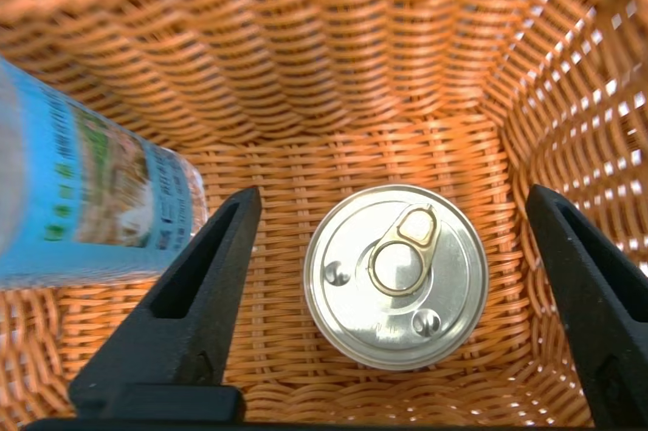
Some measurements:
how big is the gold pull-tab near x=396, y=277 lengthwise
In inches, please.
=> 1.4 inches
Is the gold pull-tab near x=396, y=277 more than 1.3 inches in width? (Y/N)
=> N
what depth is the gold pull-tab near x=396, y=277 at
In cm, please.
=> 14.5 centimetres
